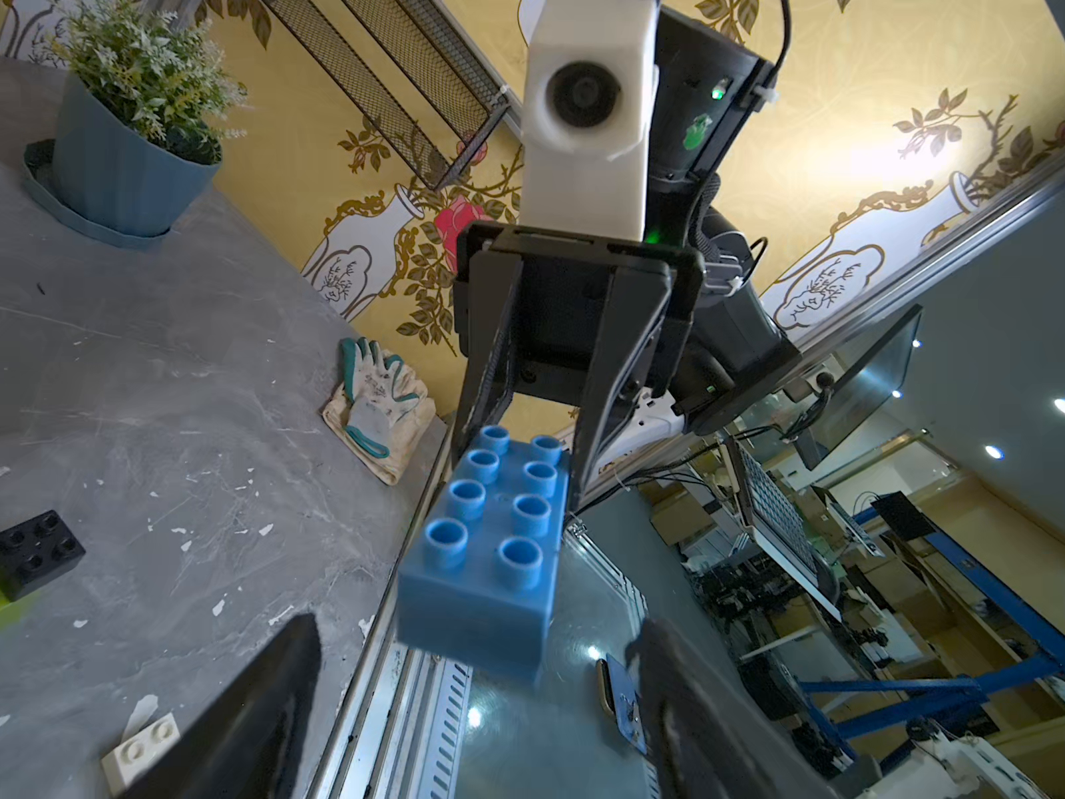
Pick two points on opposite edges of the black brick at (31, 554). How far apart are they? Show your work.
Physical size ≈ 3.4 cm
Endpoints: (14, 525), (48, 582)
Apparent size = √((48 - 14)² + (582 - 525)²) = 66 px
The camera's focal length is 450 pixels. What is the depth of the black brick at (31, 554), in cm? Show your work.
Depth = focal length × physical size / apparent size = 450 × 3.4 / 66 = 23.2 cm
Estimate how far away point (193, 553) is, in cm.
36.1
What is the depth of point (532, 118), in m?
0.157
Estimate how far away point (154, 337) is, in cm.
45.6
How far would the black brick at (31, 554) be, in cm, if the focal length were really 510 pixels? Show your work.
Depth = focal length × physical size / apparent size = 510 × 3.4 / 66 = 26.3 cm
